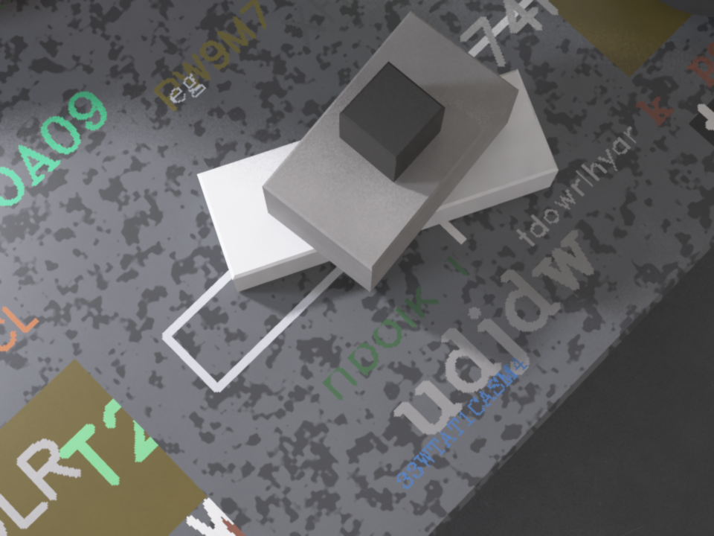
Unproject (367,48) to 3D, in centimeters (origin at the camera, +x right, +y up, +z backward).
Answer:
(0.4, 8.4, -48.4)

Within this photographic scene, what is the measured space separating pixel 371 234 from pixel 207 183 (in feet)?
0.237

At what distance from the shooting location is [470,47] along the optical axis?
1.589 feet

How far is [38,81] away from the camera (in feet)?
1.574

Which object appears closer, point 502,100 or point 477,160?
point 502,100

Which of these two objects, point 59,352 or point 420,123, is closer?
point 420,123

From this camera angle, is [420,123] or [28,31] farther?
[28,31]

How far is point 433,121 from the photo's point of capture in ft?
1.298

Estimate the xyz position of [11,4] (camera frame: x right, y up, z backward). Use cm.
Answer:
(-13.4, 10.2, -48.7)

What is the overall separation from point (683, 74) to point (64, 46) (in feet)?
0.778

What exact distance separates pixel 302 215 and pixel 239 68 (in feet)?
0.315

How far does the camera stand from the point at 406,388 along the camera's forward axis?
0.453m

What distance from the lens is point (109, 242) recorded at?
1.527ft

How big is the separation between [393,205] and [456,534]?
945 mm

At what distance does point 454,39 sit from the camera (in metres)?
0.485

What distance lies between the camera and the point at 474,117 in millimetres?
419

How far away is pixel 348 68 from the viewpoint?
48.2 cm

